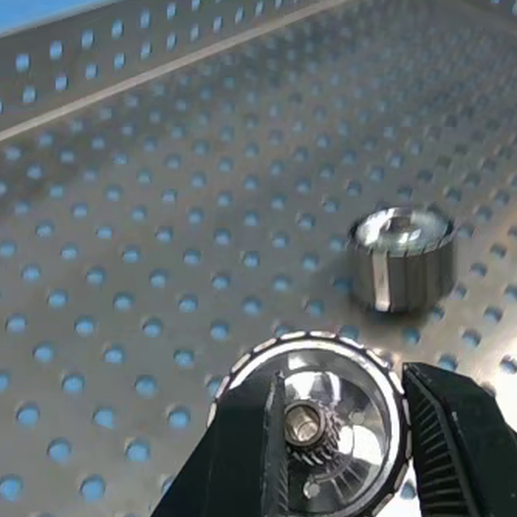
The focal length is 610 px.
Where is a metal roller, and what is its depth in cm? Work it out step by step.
Location: (403, 265)
Opposite edges: (350, 260), (454, 260)
Apparent size = 454 − 350 = 104 px
Physical size ≈ 3.8 cm
Depth = focal length × physical size / apparent size = 610 × 3.8 / 104 = 22.3 cm
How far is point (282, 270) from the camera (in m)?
0.231
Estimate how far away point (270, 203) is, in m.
0.252
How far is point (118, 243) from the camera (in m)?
0.228
